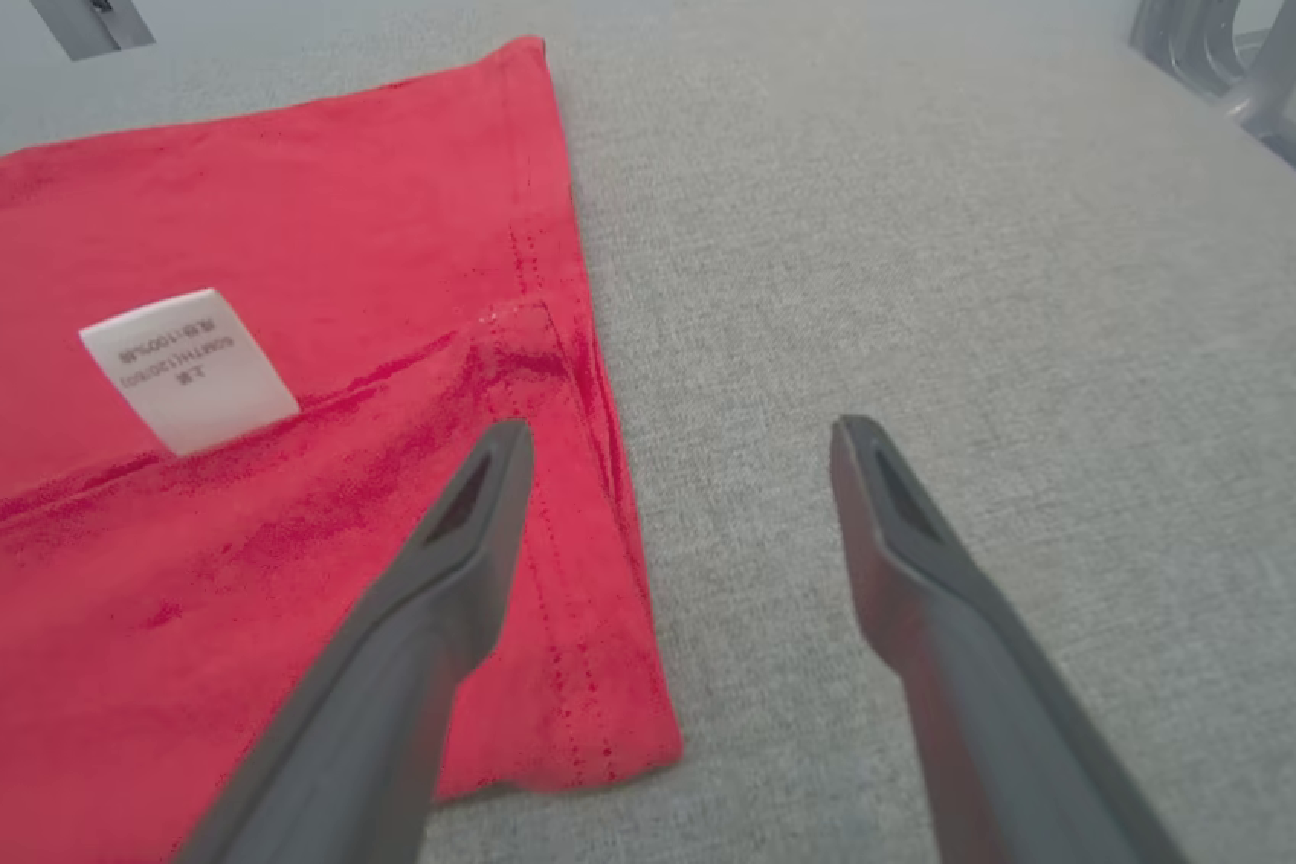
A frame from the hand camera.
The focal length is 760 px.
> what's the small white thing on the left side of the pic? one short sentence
It's a fabric tag with printed text on it.
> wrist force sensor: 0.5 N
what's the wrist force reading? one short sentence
The wrist force sensor reads 0.5 N.
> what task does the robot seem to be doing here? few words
Handling or folding a garment
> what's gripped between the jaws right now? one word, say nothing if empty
Nothing
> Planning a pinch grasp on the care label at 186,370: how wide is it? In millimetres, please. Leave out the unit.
26
